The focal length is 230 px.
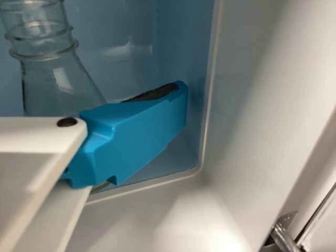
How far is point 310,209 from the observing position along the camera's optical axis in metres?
0.114

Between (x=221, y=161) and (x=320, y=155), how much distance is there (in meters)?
0.069

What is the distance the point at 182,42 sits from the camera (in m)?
0.172

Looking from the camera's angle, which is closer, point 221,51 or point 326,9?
point 326,9

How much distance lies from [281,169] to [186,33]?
109 mm

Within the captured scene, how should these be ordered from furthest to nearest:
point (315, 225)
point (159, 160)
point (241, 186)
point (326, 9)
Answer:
point (159, 160) > point (241, 186) > point (315, 225) > point (326, 9)

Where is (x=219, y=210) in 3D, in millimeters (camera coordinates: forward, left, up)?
(171, -40, -62)

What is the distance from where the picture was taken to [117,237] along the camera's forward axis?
6.37 inches

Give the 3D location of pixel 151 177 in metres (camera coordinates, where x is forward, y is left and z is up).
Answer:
(0.197, 0.013, -0.044)

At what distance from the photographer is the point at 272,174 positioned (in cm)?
11.5

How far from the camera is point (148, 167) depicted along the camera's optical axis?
0.669 ft

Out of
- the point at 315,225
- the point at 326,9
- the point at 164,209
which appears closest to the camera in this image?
the point at 326,9

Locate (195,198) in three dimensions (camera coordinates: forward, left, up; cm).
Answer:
(18.2, -2.4, -5.8)

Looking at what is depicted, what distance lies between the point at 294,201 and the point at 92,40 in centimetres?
21.9

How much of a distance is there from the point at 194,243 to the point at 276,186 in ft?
0.248

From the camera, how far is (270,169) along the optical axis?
0.377 feet

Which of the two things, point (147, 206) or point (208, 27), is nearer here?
point (208, 27)

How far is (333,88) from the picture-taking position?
78mm

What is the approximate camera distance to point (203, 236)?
0.161 metres

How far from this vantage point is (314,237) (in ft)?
0.387

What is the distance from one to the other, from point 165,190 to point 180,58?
0.354ft

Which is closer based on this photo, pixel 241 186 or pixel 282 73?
pixel 282 73

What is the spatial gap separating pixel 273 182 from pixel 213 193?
71mm
